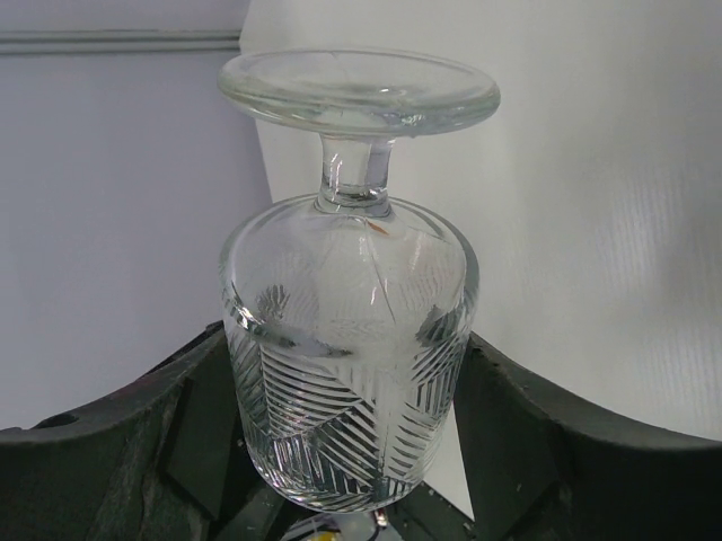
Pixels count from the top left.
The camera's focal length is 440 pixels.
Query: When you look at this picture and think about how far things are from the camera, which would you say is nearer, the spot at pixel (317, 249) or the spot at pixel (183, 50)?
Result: spot at pixel (317, 249)
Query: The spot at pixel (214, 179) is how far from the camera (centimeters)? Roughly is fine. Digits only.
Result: 88
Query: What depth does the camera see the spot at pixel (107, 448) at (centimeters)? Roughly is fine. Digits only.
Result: 6
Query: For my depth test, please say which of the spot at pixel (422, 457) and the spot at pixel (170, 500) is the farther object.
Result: spot at pixel (422, 457)
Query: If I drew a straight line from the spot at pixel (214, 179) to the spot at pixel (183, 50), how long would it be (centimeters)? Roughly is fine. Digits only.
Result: 25
